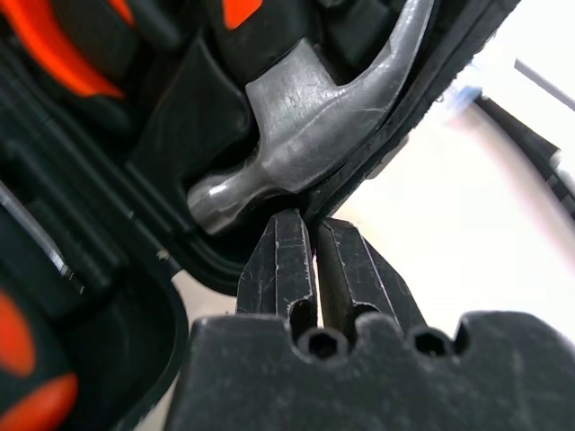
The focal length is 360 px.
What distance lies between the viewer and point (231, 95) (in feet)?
0.380

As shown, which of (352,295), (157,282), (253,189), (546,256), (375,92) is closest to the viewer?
(352,295)

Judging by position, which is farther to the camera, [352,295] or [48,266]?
[48,266]

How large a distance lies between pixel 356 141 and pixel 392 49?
0.023 metres

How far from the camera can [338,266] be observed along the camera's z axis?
73mm

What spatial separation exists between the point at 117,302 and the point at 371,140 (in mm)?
102

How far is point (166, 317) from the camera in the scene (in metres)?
0.128

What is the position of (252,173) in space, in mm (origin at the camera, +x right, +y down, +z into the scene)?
(-9, -12, 108)

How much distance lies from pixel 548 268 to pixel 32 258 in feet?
1.151

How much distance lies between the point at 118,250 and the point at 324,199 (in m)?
0.079

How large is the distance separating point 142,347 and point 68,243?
0.148 ft

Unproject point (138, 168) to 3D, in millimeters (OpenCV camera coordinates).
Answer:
(-54, -17, 133)

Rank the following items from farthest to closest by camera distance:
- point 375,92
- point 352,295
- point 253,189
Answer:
point 253,189 > point 375,92 > point 352,295

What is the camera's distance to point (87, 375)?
112mm

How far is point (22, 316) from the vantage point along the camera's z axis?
0.106 m

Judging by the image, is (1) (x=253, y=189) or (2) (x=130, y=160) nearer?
(1) (x=253, y=189)

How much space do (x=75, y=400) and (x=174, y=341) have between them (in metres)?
0.033

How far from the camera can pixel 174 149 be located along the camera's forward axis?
127mm

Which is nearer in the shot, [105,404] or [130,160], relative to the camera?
[105,404]

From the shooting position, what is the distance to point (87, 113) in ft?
0.474

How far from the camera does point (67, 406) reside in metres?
0.104

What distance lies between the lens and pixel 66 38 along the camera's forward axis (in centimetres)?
14.2

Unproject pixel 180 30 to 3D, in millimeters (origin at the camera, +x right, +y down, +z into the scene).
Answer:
(-37, -65, 126)
